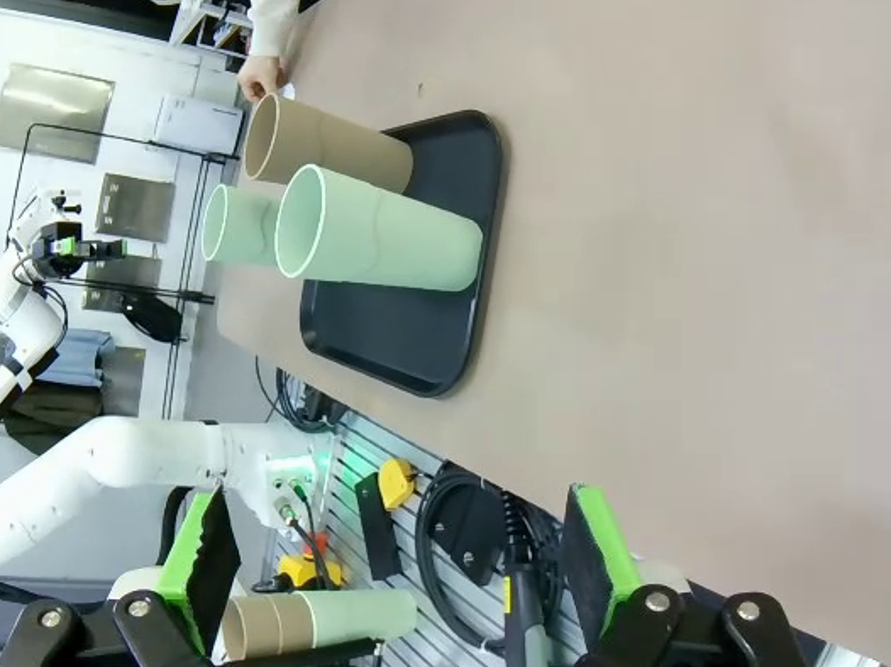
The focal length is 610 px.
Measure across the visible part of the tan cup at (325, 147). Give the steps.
Actual span: about 16.9 cm
Opposite edges: (248, 134), (412, 163)
Span in pixels = sqrt((412 - 248)^2 + (163 - 134)^2) = 167 px
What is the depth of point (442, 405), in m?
0.543
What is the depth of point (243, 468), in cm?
96.8
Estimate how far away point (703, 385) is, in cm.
33.3
